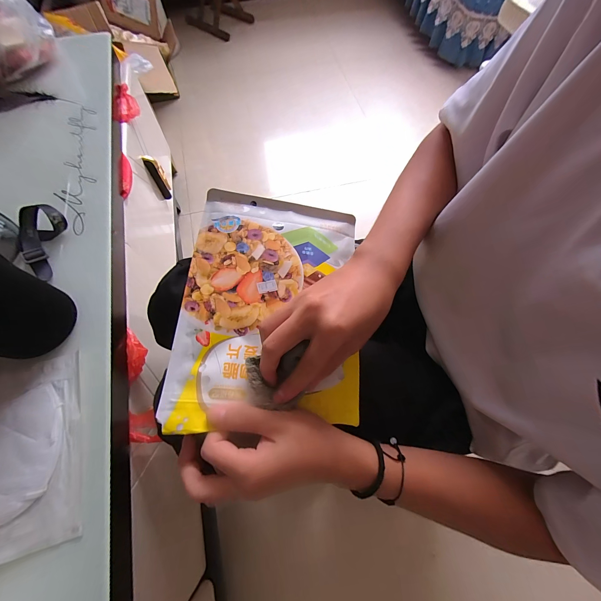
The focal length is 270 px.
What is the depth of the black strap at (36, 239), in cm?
37.8
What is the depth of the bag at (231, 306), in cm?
29.0
